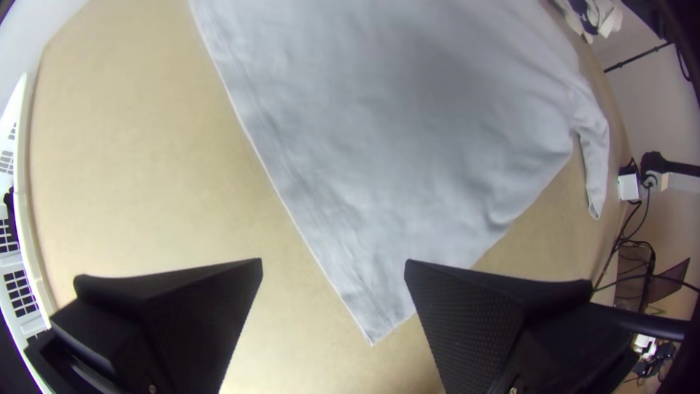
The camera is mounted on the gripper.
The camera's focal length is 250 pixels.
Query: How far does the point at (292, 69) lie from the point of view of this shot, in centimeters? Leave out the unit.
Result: 17.2
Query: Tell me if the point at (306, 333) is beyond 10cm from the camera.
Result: Yes
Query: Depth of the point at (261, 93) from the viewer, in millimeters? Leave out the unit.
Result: 168
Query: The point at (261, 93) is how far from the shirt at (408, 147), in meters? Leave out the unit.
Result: 0.117
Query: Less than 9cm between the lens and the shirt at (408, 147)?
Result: No
